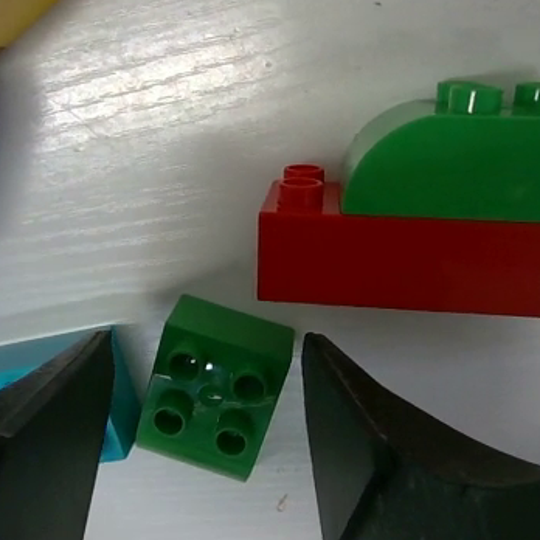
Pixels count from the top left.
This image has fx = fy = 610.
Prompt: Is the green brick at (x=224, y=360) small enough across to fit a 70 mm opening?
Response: Yes

